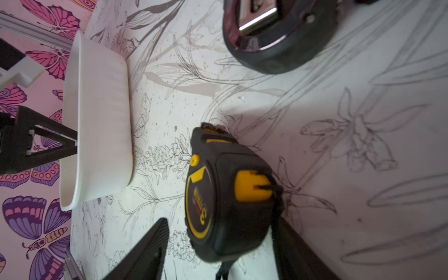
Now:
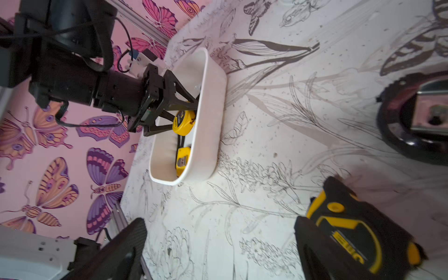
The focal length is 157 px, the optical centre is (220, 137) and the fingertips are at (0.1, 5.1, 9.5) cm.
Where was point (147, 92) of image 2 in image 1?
out of view
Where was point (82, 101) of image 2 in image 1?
out of view
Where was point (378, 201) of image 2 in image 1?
[259, 136]
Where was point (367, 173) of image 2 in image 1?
[245, 110]
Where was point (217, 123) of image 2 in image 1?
[121, 116]
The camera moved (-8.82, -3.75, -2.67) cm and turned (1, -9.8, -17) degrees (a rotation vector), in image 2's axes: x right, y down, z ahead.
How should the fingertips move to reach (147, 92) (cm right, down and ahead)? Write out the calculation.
Same point in image 1: out of view, so can't triangulate
Depth: about 21.6 cm
Right of the camera: about -9.9 cm
Down from the camera: about -5.7 cm
Offset = (right, down, depth) - fingertips = (-9.9, -5.7, 21.6) - (0.1, 5.1, 9.5) = (-10.0, -10.8, 12.1) cm
Between the fingers? no
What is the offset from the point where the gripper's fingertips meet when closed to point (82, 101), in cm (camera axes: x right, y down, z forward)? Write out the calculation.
Same point in image 1: out of view, so can't triangulate
Depth: about 20.1 cm
Right of the camera: about -17.6 cm
Down from the camera: about -4.3 cm
Offset = (right, down, depth) - fingertips = (-17.6, -4.3, 20.1) - (0.1, 5.1, 9.5) = (-17.7, -9.4, 10.6) cm
Between the fingers? no
